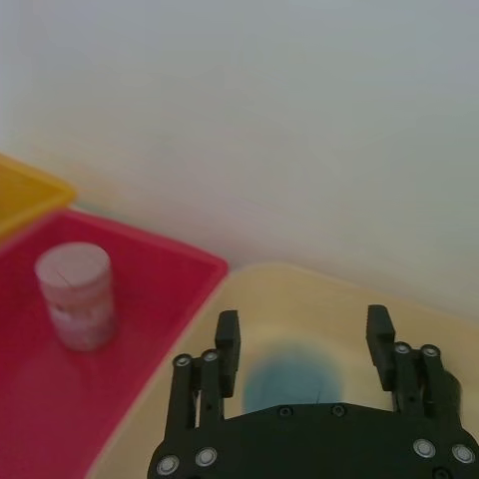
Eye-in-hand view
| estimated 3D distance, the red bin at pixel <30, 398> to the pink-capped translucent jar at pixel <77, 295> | 8.6 centimeters |
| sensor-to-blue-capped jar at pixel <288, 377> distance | 33.8 centimeters |
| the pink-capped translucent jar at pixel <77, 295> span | 8.9 centimeters |
